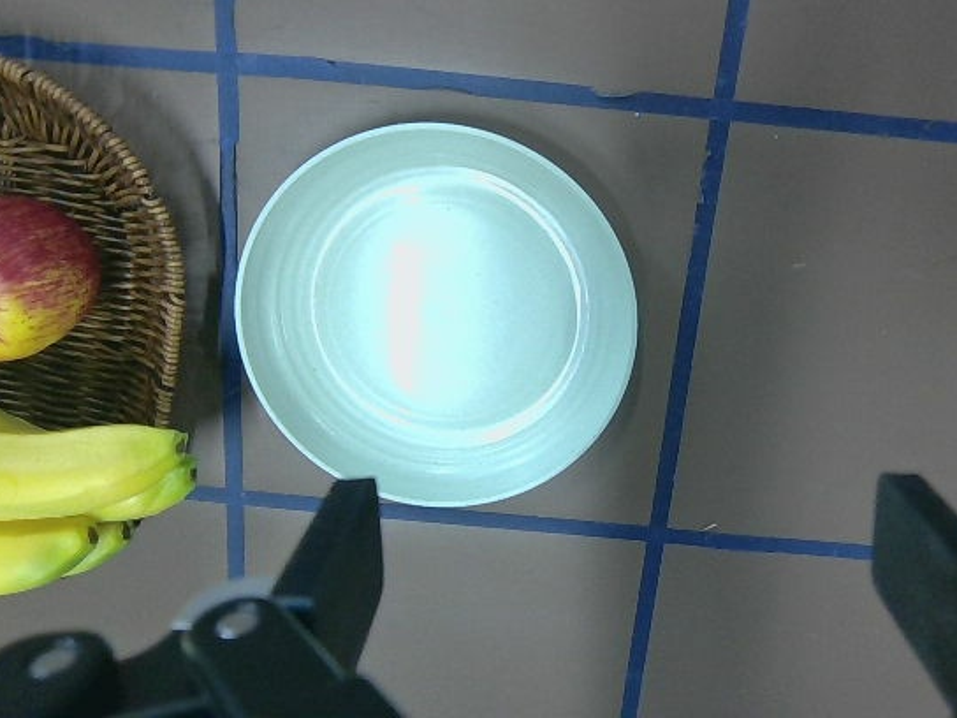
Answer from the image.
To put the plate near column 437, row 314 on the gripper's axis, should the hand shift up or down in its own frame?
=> down
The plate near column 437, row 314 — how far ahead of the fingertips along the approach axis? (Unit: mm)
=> 262
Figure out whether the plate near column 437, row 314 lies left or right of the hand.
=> left
